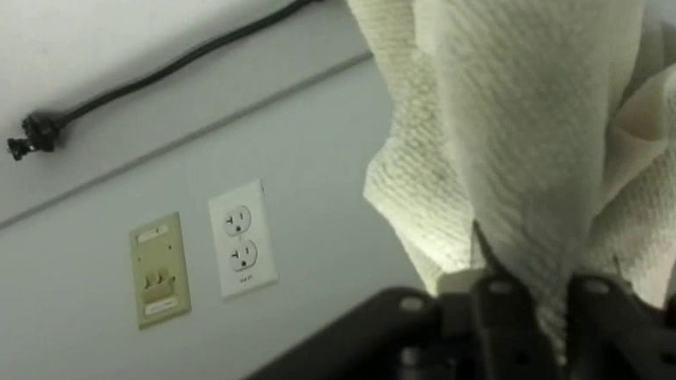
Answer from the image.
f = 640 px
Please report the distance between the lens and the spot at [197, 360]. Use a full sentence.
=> Seen from the camera, the spot at [197, 360] lies at a depth of 69.7cm.
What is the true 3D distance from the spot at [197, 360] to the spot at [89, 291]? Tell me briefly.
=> Straight-line distance, the spot at [197, 360] to the spot at [89, 291]: 18.8cm.
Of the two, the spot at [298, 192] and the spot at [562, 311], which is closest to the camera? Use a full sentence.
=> Looking at the spot at [298, 192] and the spot at [562, 311], the camera sits closer to the spot at [562, 311].
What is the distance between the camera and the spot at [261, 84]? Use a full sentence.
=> Seen from the camera, the spot at [261, 84] lies at a depth of 73.9cm.
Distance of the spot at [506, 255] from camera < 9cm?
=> No
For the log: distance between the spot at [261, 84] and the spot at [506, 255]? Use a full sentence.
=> The distance of the spot at [261, 84] from the spot at [506, 255] is about 62.8cm.
